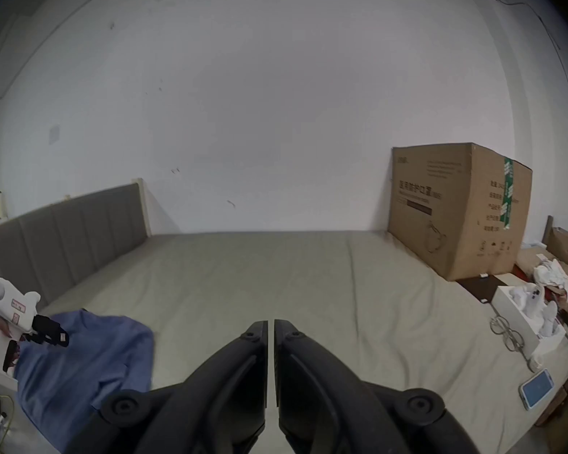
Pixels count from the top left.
Range to point (408, 161)?
A: 89 cm
B: 35 cm
C: 56 cm
A
Could you estimate how far point (368, 368) is from the camera?
A: 32 cm
B: 19 cm
A
Find how much deeper point (218, 185) is than point (193, 290) in this image.
A: 52 cm
B: 28 cm
C: 15 cm
A
I'm wondering how far point (143, 143) is from point (193, 290).
A: 103 cm
B: 49 cm
C: 215 cm
D: 23 cm
A
what is distance of point (342, 208) to the camera
A: 114 cm
B: 63 cm
A
